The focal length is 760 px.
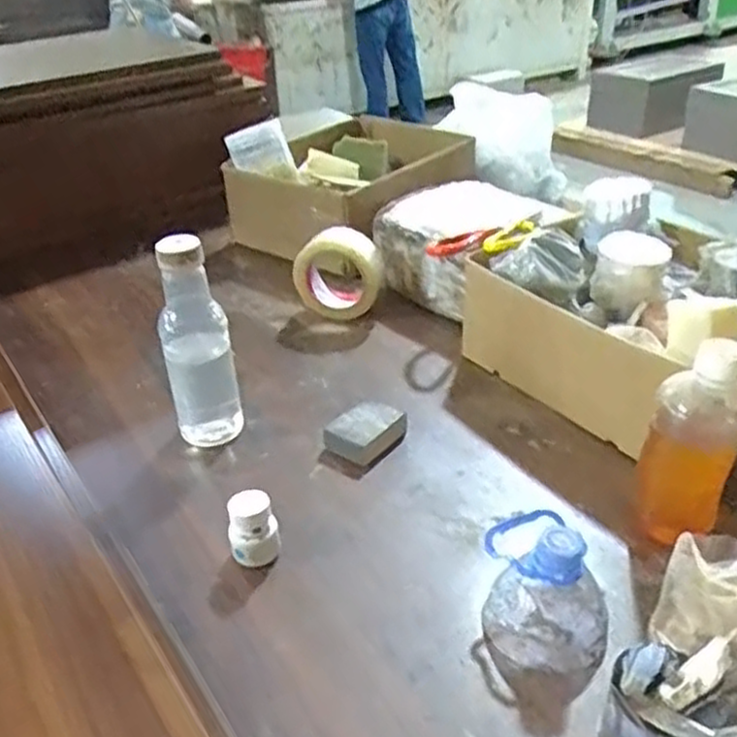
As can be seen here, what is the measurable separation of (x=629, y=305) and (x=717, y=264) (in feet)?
0.288

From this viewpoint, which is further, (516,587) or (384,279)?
(384,279)

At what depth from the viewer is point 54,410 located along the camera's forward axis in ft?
2.705

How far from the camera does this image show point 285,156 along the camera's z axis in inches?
40.92

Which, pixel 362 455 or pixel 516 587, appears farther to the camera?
pixel 362 455

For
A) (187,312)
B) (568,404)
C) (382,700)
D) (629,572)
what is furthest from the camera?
(568,404)

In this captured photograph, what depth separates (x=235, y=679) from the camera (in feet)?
1.790

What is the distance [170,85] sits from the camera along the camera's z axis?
1017 millimetres

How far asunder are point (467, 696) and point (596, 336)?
0.345 meters

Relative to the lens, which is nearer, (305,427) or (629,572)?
(629,572)

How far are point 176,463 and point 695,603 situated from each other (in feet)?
1.537

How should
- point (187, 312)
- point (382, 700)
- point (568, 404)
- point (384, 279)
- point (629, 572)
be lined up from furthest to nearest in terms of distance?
point (384, 279), point (568, 404), point (187, 312), point (629, 572), point (382, 700)

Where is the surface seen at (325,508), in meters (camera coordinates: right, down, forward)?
(-0.039, 0.126, 0.683)

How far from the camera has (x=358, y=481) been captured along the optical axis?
709mm

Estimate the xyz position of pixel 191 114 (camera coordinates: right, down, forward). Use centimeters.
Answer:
(-26.3, -37.7, 113.1)

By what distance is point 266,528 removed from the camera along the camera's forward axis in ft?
1.998

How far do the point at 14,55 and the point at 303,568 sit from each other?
883 millimetres

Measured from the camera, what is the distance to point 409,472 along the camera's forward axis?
710 millimetres

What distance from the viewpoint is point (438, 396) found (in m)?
0.800

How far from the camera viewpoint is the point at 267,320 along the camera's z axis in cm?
97.7

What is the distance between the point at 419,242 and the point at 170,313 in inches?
12.98

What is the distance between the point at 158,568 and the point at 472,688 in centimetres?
27.2

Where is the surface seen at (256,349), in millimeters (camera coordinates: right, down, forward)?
(-139, -23, 944)
